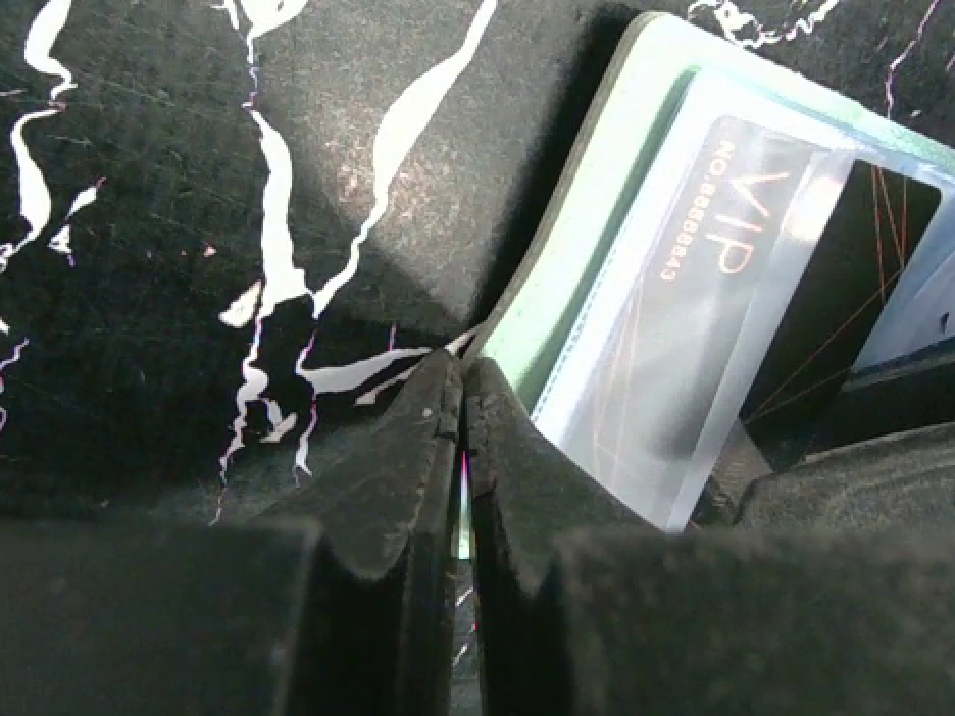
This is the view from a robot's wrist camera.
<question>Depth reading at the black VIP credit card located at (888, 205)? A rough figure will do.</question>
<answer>17 centimetres</answer>
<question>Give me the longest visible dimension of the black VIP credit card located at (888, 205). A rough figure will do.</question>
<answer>6 centimetres</answer>
